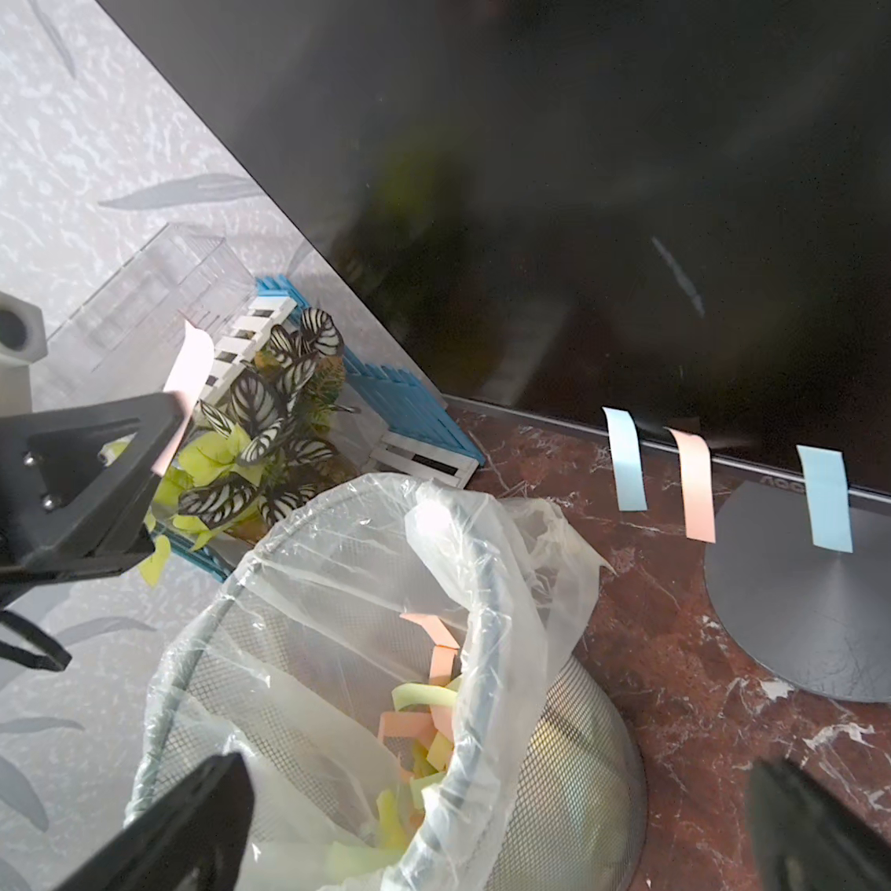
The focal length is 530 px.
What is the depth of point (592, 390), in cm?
32.9
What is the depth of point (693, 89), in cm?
15.2
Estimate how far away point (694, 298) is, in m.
0.219
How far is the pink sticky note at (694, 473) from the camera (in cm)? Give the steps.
Actual size ≈ 6.4 cm
Edge pixels: (687, 433), (706, 541)
Apparent size = √((706 − 687)² + (541 − 433)²) = 110 px
Distance from the camera = focal length × actual size ÷ apparent size = 530 × 6.4 ÷ 110 = 30.8 cm
